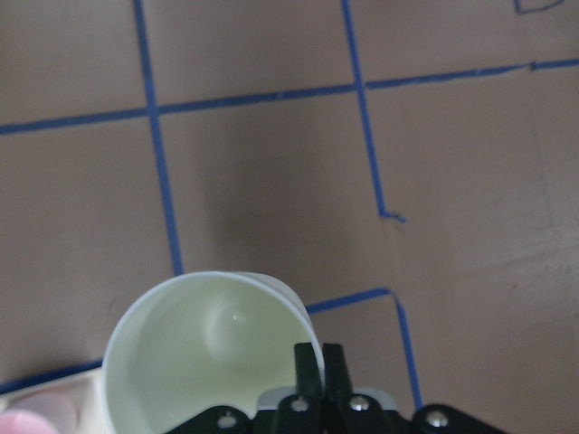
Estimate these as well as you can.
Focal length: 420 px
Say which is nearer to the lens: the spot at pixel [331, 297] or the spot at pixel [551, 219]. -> spot at pixel [331, 297]
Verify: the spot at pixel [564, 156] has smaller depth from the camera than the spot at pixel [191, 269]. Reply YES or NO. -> NO
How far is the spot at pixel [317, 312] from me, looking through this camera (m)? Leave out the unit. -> 0.469
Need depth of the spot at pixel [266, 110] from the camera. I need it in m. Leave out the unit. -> 0.480
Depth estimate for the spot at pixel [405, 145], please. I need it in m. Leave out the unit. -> 0.517
